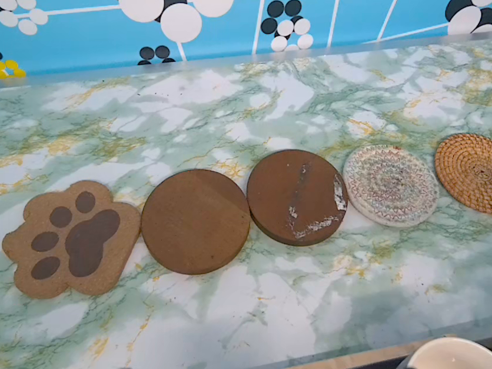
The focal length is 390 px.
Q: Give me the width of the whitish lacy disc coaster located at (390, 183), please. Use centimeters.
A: 10.4
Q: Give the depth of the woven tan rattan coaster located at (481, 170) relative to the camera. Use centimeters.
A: 46.3
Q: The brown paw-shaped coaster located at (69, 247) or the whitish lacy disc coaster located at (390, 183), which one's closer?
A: brown paw-shaped coaster
